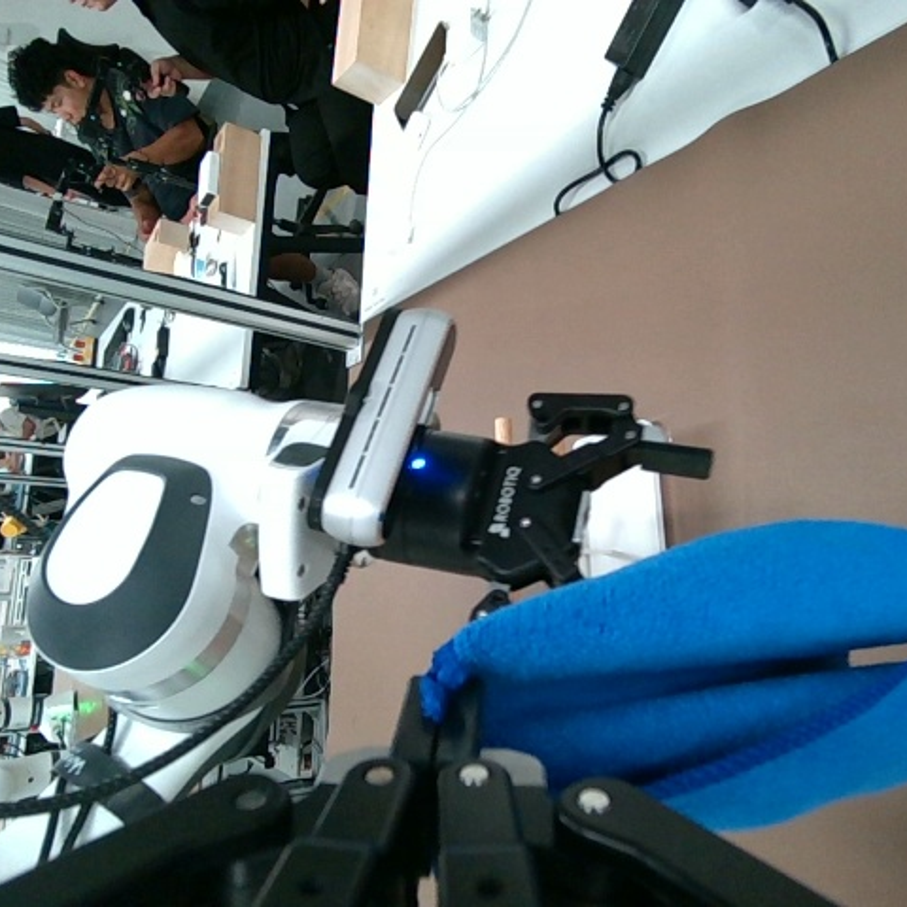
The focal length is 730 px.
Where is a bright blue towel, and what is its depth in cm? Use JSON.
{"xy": [688, 675], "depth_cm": 17.3}
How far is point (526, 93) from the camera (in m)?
0.993
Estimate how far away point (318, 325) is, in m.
1.277
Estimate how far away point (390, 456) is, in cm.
35.2
